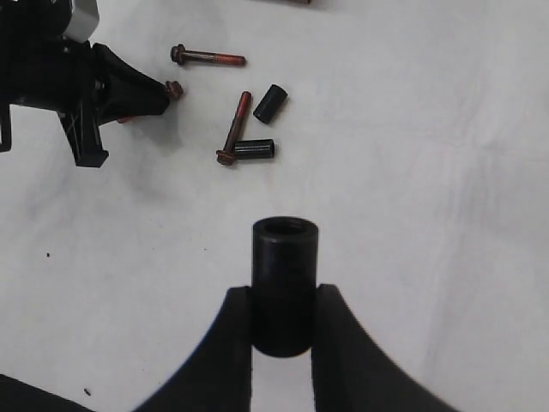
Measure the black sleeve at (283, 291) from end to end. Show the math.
Actual size ~ 3.8 cm
Edge pixels: (281, 357), (286, 216)
Size in pixels = sqrt((286 - 281)**2 + (357 - 216)**2) = 141 px
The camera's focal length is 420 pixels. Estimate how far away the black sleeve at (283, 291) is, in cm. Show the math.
Distance from the camera = focal length * actual size / size in pixels = 420 * 3.8 / 141 = 11.3 cm
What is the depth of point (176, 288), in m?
0.390
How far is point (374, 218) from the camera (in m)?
0.363
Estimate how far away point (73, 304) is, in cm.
41.0
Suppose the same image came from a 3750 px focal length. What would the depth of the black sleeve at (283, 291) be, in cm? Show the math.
Distance from the camera = focal length * actual size / size in pixels = 3750 * 3.8 / 141 = 101.1 cm
